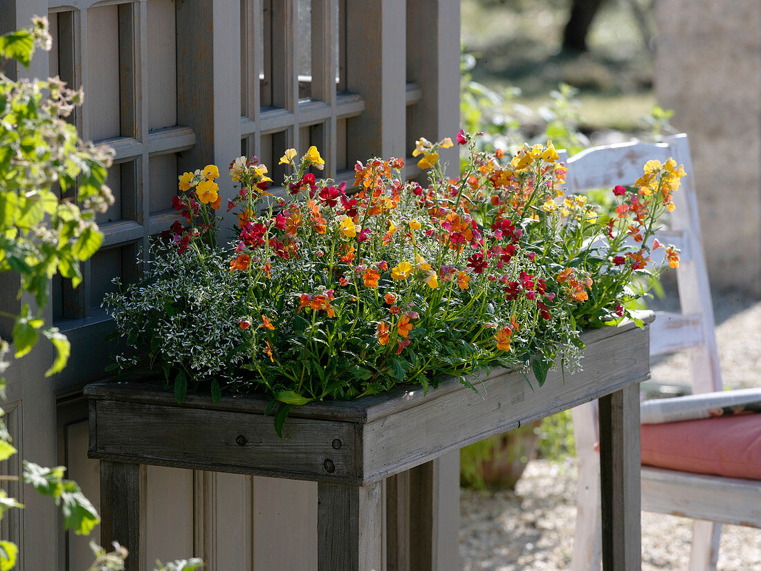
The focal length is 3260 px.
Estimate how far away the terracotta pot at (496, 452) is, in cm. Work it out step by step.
Edges: (461, 485), (542, 420)
Real span ≈ 25.1 cm
Apparent span = sqrt((542 - 461)^2 + (485 - 420)^2) = 104 px
Distance = focal length * real span / apparent span = 3260 * 25.1 / 104 = 786.8 cm
